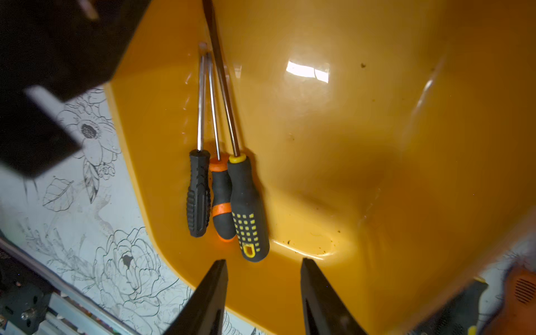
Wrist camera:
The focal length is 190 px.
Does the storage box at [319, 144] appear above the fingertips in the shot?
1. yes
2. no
1. yes
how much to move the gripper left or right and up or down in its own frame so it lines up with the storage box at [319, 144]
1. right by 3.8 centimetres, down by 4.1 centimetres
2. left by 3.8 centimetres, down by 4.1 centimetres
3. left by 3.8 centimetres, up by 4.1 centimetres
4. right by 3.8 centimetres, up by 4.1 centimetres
4. right by 3.8 centimetres, up by 4.1 centimetres
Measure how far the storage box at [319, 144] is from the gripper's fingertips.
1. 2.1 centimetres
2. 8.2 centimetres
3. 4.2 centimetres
2. 8.2 centimetres
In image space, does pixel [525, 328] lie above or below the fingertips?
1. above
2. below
2. below
